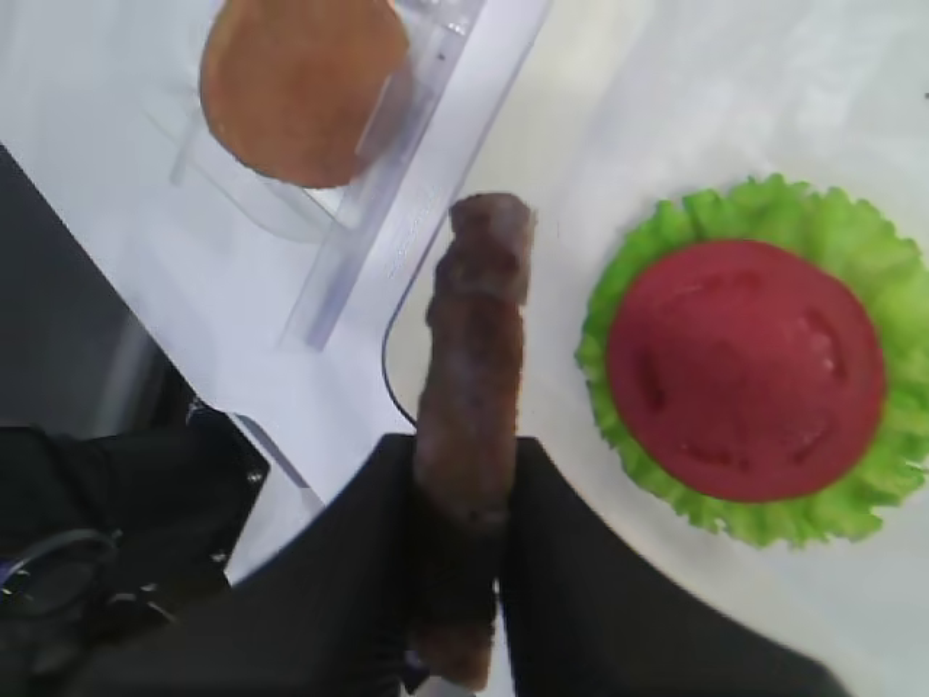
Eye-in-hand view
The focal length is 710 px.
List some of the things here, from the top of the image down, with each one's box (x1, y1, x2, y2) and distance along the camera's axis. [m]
1. brown round patty: [200, 0, 412, 189]; 0.300 m
2. clear plastic tray: [139, 0, 485, 350]; 0.375 m
3. green lettuce leaf: [576, 174, 929, 547]; 0.214 m
4. red tomato slice: [607, 241, 885, 502]; 0.223 m

